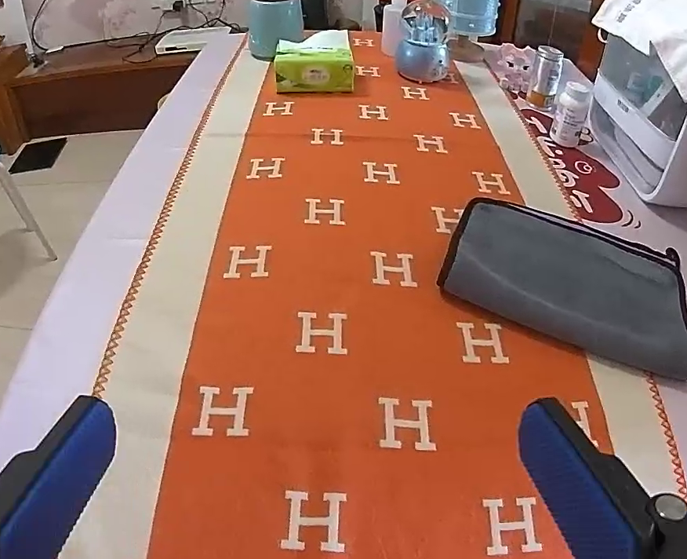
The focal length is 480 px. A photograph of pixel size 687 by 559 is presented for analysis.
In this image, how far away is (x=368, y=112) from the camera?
0.736 metres

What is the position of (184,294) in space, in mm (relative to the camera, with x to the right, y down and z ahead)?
(-157, 16, 461)

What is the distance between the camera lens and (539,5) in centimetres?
130.8

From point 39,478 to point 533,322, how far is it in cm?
43.9

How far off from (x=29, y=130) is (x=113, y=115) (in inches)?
21.53

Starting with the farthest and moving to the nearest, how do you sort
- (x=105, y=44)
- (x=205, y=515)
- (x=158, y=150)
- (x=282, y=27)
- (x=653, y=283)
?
(x=105, y=44) → (x=282, y=27) → (x=158, y=150) → (x=653, y=283) → (x=205, y=515)

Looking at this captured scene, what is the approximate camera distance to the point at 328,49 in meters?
0.756

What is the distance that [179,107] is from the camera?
0.742 m

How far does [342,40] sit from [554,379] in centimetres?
65.6

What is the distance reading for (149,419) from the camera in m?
0.365

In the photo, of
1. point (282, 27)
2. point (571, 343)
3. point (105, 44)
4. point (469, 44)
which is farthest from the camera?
point (105, 44)

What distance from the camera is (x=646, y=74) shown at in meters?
0.564

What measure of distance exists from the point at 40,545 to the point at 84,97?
2.434 meters

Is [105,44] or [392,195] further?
[105,44]

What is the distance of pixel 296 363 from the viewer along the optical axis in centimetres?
41.4

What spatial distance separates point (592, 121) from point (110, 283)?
79.3 cm

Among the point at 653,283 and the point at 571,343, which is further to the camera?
the point at 653,283

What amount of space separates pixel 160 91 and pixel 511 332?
2.044 meters

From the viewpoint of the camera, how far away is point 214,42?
976 mm

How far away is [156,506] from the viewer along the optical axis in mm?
314

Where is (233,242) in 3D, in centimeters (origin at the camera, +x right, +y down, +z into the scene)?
(-12.0, -4.0, 51.6)

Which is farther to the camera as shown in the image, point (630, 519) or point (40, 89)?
point (40, 89)

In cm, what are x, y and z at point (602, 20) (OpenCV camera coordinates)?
(41.8, -40.2, 60.2)
